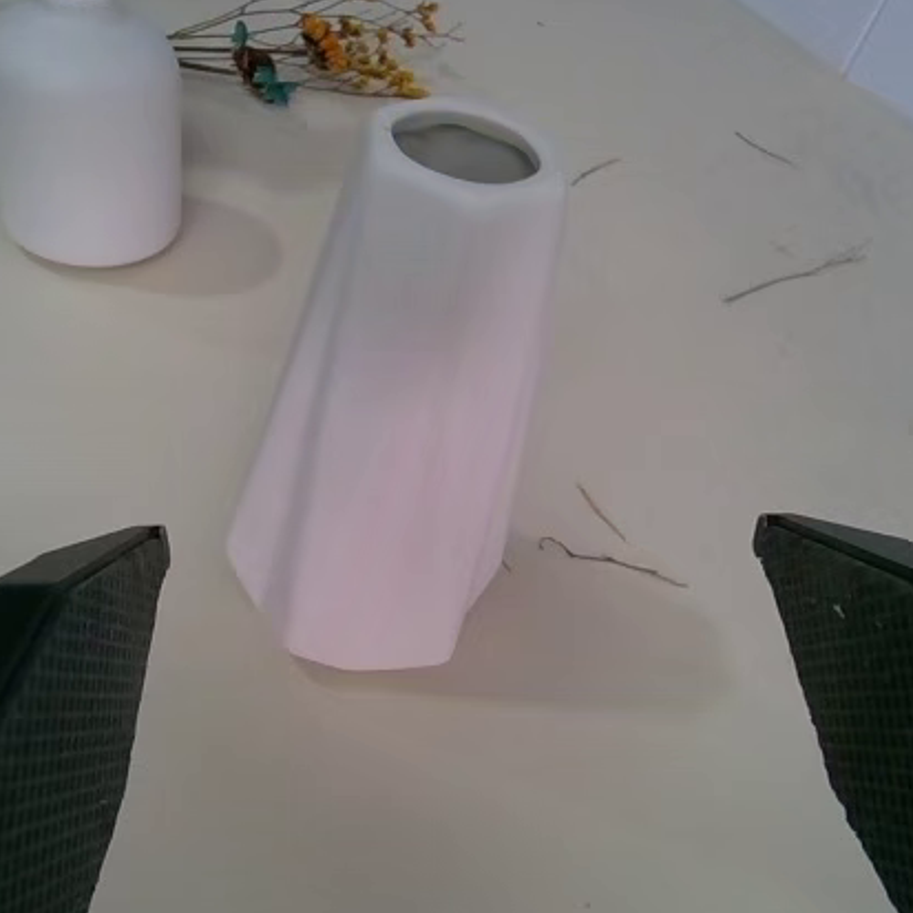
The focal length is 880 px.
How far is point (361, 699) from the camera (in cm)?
24.8
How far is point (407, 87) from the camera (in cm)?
50.0
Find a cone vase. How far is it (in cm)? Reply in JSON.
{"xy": [401, 394], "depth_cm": 20.8}
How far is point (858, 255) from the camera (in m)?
0.49
